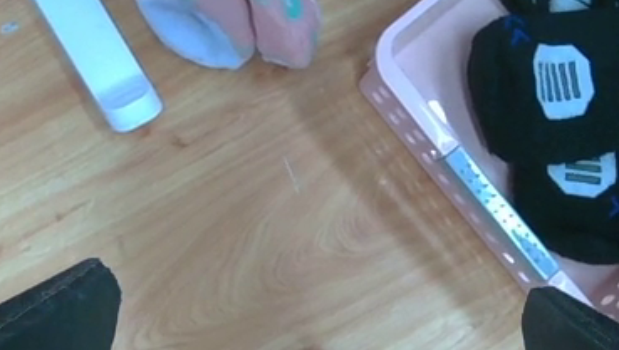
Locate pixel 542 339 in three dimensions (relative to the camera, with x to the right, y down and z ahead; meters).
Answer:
(0.044, 0.031, 0.134)

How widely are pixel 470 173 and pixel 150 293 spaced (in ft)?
0.605

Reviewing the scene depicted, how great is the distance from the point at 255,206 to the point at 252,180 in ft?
0.051

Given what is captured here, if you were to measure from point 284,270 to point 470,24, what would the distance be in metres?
0.187

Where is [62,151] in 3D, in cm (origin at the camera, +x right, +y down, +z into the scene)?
(-13.5, -1.3, 39.7)

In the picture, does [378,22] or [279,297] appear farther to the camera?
[378,22]

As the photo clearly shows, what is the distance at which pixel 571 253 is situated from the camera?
413 mm

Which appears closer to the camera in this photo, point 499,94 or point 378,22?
point 499,94

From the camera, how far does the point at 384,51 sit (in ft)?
1.139

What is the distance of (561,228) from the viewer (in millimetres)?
415

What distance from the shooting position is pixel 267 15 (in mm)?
333

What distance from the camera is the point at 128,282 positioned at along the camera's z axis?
39.6 cm

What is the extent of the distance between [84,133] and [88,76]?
0.034 m

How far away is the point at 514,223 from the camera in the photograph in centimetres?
34.9

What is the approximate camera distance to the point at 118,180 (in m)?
0.401

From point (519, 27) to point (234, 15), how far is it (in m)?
0.164

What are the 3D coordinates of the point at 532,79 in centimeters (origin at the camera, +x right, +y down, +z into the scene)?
(12.5, -5.3, 40.6)

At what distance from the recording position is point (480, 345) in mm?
426

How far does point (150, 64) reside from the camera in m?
0.411

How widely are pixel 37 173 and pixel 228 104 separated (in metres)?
0.111
